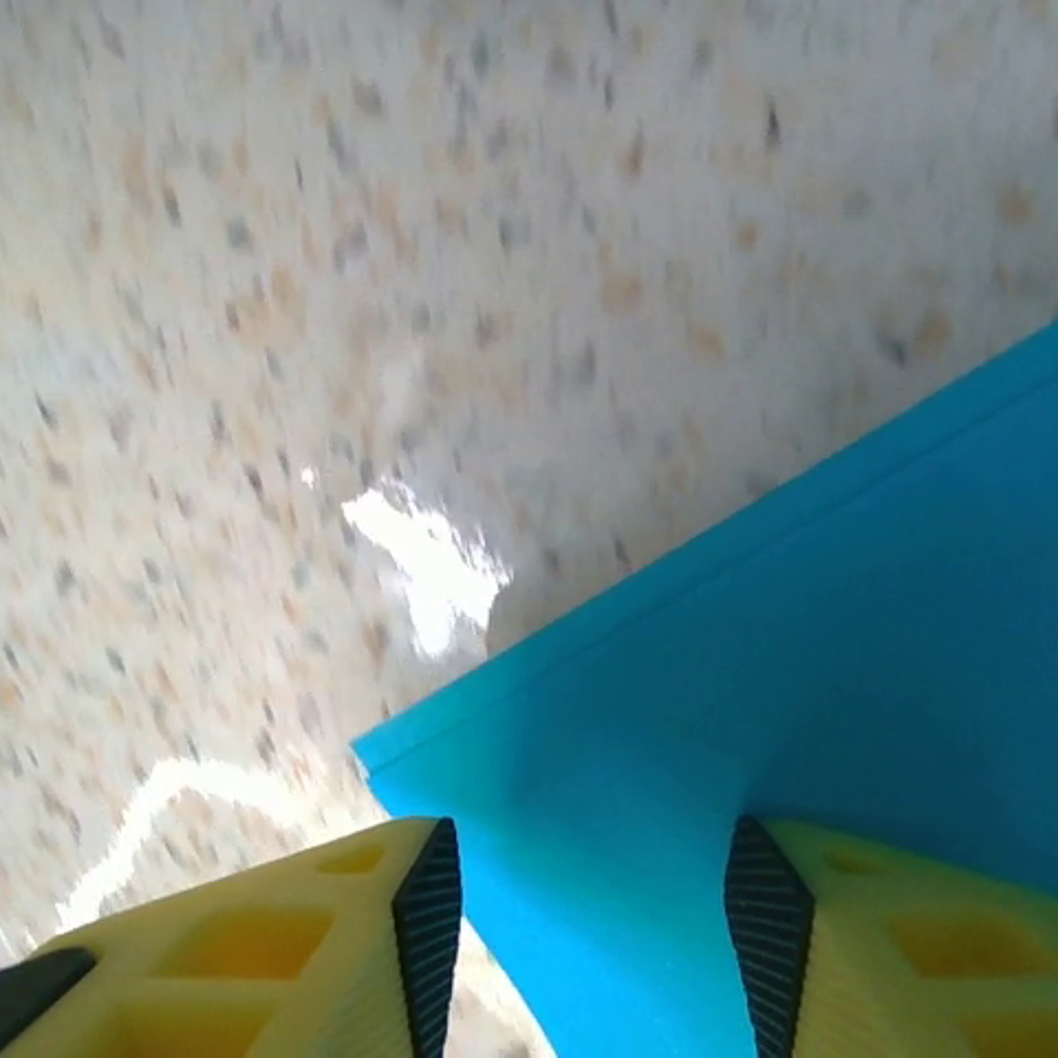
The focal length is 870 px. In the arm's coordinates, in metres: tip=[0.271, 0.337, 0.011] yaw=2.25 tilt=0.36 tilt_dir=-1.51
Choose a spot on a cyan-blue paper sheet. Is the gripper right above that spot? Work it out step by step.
Cyan-blue paper sheet: pixel (988, 644)
Spot straight below the gripper: (607, 842)
Error right in the image ~ 0.036 m
Error up in the image ~ 0.027 m
Image right, in the arm's axes = (cos(yaw), sin(yaw)) = (cos(2.25), sin(2.25)) = (-0.628, 0.778)
Image up, in the arm's axes = (-sin(yaw), cos(yaw)) = (-0.778, -0.628)
Move = error right * image right + error up * image up = 0.036 * (-0.628, 0.778) + 0.027 * (-0.778, -0.628) = (-0.044, 0.011) m
New position = tip + move = (0.271, 0.337) + (-0.044, 0.011) = (0.227, 0.348) m
Distance to move = sqrt((-0.044)**2 + 0.011**2) = 0.045 m
Lined up (within 0.02 m)? 0.045 >= 0.02, so no
